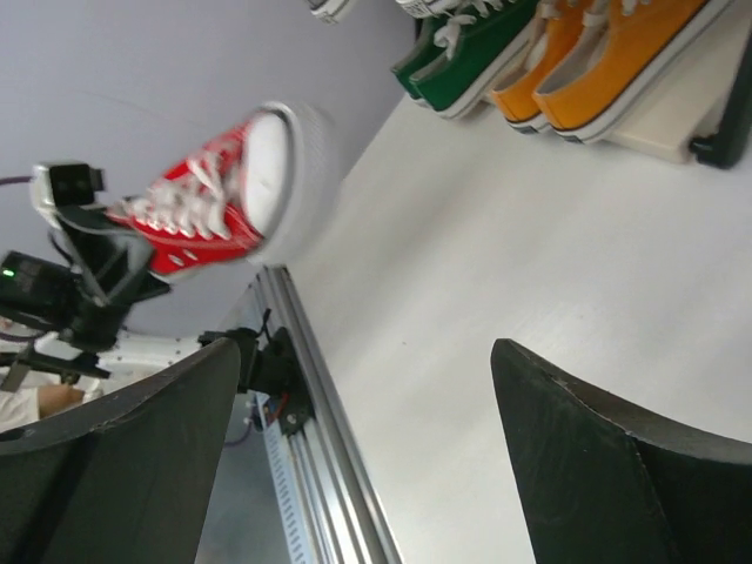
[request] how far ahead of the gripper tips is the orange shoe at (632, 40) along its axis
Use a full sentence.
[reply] Only counting the approach direction, the orange shoe at (632, 40) is forward of the fingertip plane by 33 centimeters.
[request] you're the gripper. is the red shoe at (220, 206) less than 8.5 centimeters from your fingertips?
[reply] No.
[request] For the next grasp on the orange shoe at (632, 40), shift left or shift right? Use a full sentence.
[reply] To line up with the orange shoe at (632, 40), the gripper must shift right.
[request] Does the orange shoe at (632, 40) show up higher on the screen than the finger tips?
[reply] Yes.
